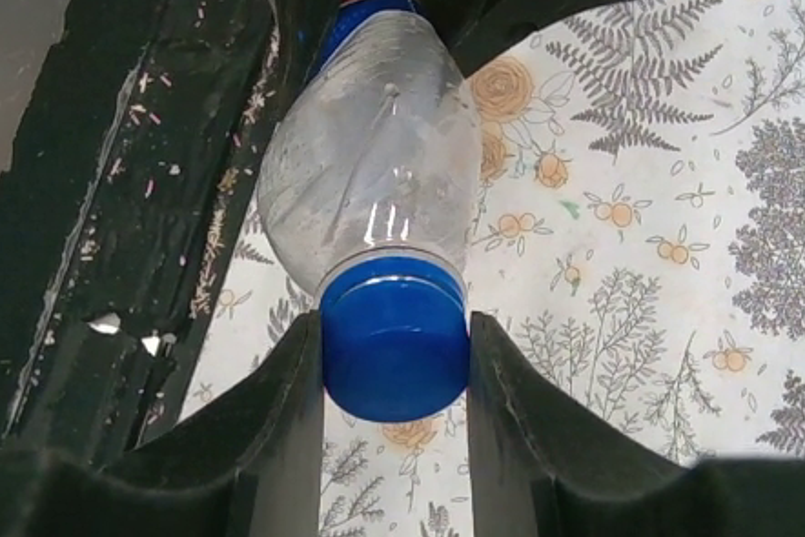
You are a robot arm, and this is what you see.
Q: If y increases upward from the bottom of the image, is the y of the bottle @ (374,157) minus the y of the scuffed black strip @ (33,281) negative or positive?
A: positive
Q: Which direction should a lid resting on the scuffed black strip be shifted in the image to cover the blue cap @ (394,308) instead, left or right?
A: right
Q: Would a camera move just long enough to touch the bottle @ (374,157) be too short to touch the scuffed black strip?
A: yes
Q: To grab the bottle @ (374,157) from the side while staying clear of the scuffed black strip, approach from its left or right side, camera's view?
A: right
Q: Going from the bottom of the image toward the top, which do you get to later: the blue cap @ (394,308) or the bottle @ (374,157)?
A: the bottle
